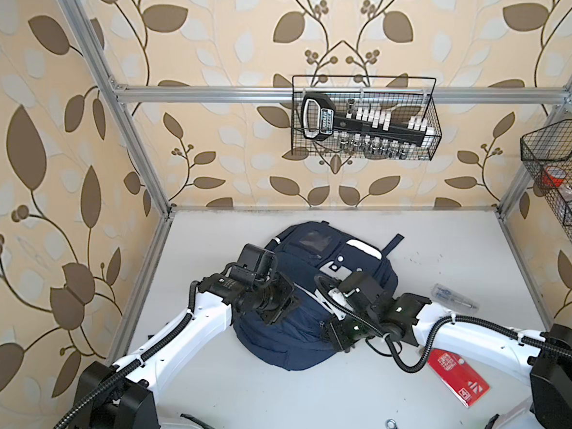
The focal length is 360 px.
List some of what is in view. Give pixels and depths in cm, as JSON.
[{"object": "black socket set holder", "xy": [320, 119], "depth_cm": 87.6}, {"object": "silver combination wrench", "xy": [391, 425], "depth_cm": 79.9}]
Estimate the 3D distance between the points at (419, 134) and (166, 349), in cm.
69.8
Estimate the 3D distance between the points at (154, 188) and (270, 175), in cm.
39.6
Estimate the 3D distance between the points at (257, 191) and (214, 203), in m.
0.16
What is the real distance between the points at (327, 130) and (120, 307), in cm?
75.8
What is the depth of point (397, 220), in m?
1.21
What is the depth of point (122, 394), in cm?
46.1
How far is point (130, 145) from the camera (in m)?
1.04
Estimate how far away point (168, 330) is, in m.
0.51
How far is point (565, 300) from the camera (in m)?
0.97
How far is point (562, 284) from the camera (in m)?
0.99
